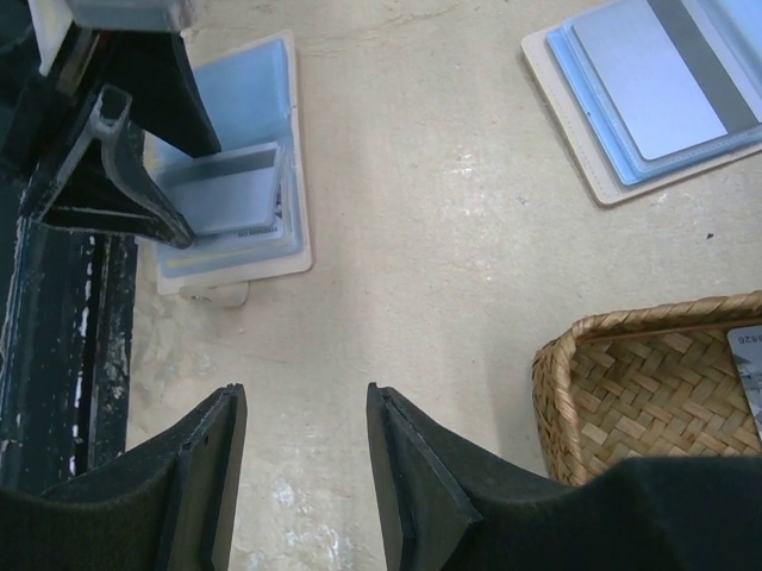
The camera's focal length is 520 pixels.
Distance from the fingertips to the wicker tray near column 635, row 377: 166 millimetres.
The estimated depth of the grey credit card near column 680, row 89 from the camera is 241 millimetres.
Relative to the end effector, the grey credit card near column 680, row 89 falls on the right.
